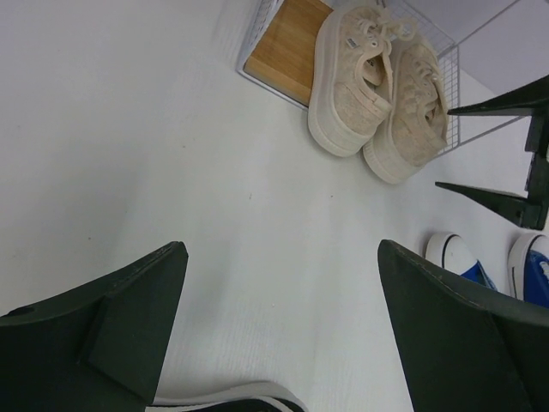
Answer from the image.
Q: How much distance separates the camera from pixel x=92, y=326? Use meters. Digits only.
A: 0.077
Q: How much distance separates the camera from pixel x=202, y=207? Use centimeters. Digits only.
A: 33.4
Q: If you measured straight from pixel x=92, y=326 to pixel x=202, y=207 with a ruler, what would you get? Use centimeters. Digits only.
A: 26.1
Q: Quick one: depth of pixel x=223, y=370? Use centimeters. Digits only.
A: 30.1
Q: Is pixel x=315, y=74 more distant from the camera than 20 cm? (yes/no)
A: Yes
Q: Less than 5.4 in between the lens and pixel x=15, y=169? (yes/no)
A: No
